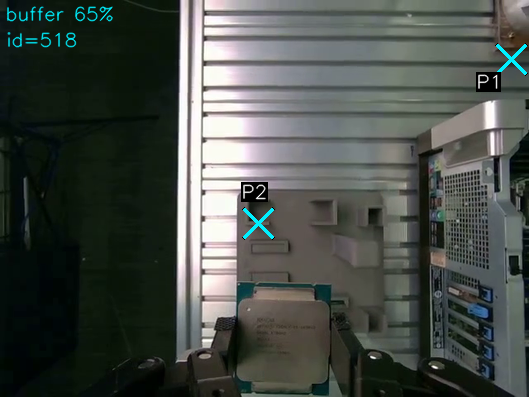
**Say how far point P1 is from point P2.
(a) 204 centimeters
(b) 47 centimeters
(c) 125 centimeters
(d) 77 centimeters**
b

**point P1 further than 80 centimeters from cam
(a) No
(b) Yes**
a

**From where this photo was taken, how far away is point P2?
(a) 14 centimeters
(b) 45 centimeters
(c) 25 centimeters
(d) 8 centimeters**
b

